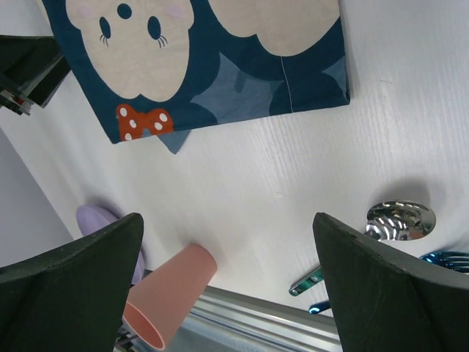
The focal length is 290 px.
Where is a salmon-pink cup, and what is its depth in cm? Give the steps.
Location: (162, 300)
Edge pixels: (147, 276), (192, 306)
Span in the image = √((192 − 147)² + (306 − 276)²) = 54 px
Actual span ≈ 7.2 cm
Distance from the camera = focal length × actual span ÷ span in the image = 290 × 7.2 ÷ 54 = 38.7 cm
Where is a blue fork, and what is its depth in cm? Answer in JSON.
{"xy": [453, 260], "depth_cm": 22.5}
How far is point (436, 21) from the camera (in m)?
0.163
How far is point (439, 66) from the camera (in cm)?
17.2
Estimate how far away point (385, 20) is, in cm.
17.6
